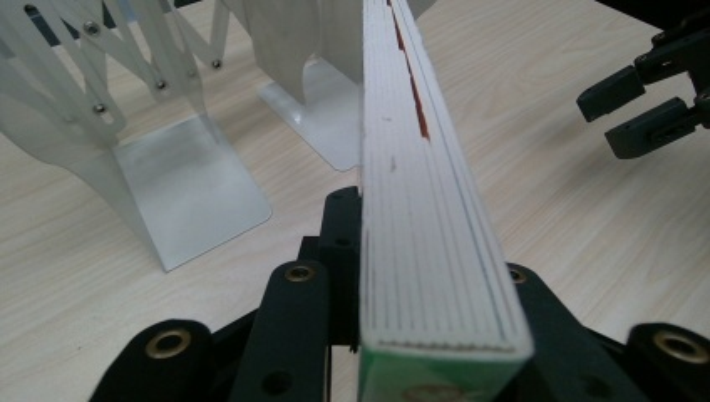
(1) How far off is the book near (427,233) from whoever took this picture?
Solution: It's roughly 63 millimetres from the lens.
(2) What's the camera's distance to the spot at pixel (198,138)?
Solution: The spot at pixel (198,138) sits about 316 millimetres away.
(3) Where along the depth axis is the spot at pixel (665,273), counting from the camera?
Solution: About 256 millimetres.
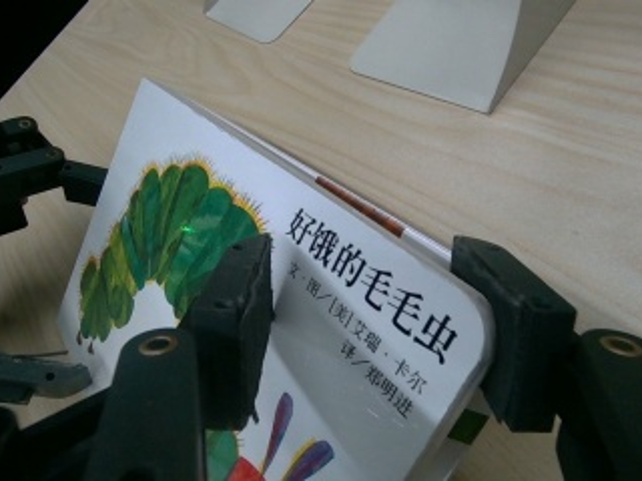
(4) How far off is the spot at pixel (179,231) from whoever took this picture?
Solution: It's roughly 161 millimetres from the lens.
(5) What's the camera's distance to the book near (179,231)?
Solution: The book near (179,231) sits about 161 millimetres away.
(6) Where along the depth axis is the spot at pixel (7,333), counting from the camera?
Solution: About 257 millimetres.
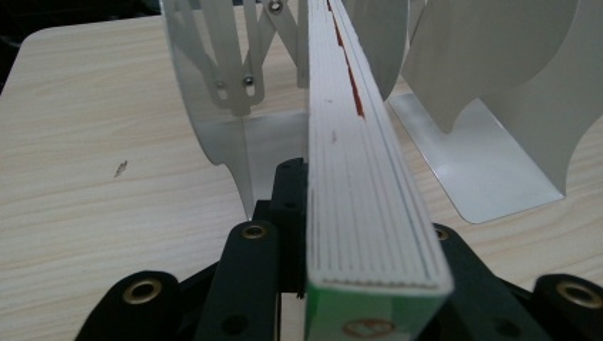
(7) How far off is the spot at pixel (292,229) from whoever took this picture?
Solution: It's roughly 83 millimetres from the lens.
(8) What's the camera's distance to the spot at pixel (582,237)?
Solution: The spot at pixel (582,237) sits about 214 millimetres away.
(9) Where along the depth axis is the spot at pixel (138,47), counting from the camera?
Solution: About 326 millimetres.
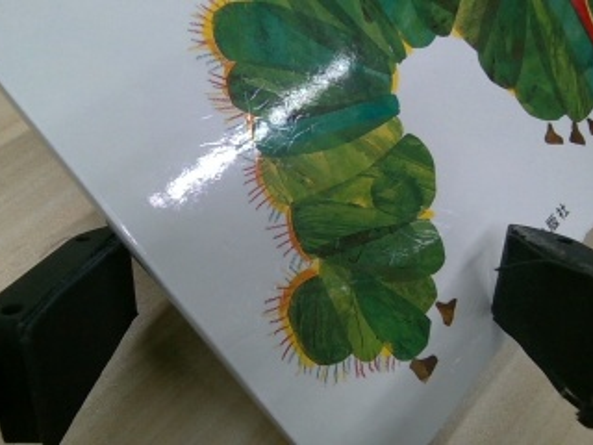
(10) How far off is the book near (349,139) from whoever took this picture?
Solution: It's roughly 85 millimetres from the lens.
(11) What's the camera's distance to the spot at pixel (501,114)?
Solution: The spot at pixel (501,114) sits about 103 millimetres away.
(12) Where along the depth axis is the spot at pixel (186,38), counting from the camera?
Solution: About 75 millimetres.
